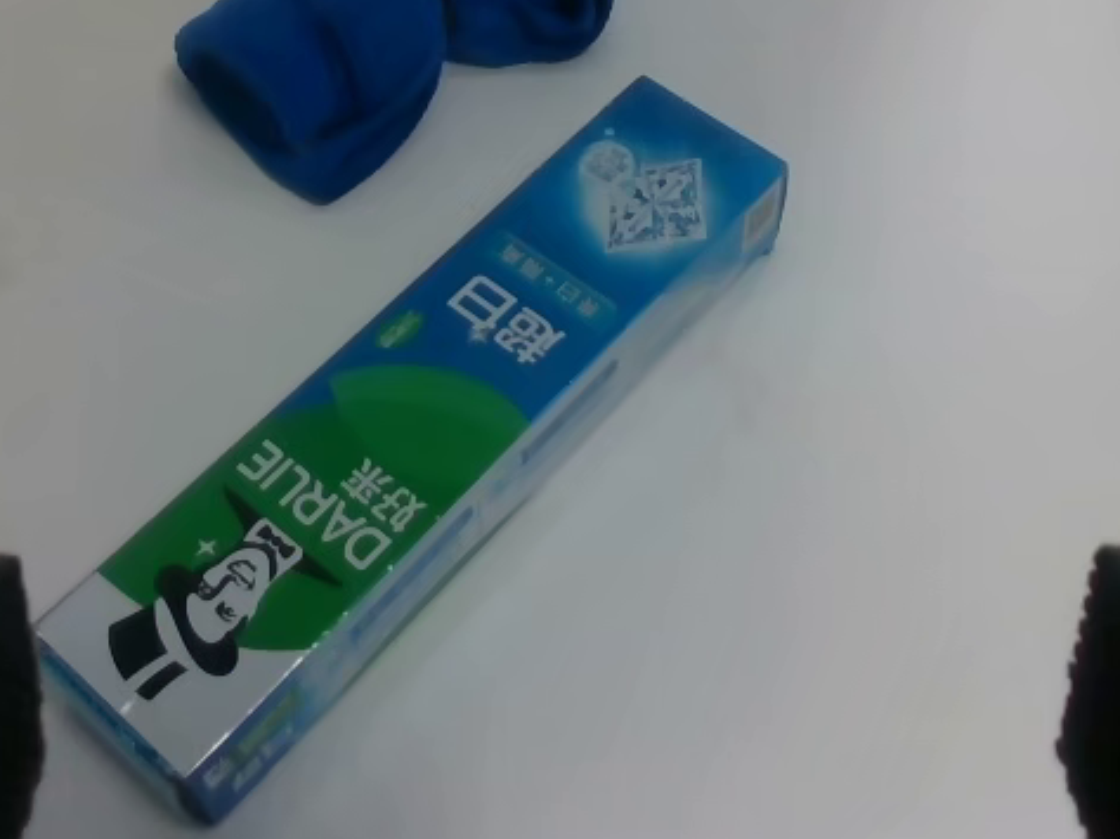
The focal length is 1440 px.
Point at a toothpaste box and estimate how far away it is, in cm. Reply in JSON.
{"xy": [209, 644], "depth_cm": 34.0}
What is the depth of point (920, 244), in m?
0.472
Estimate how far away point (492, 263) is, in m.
0.404
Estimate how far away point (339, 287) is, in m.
0.455
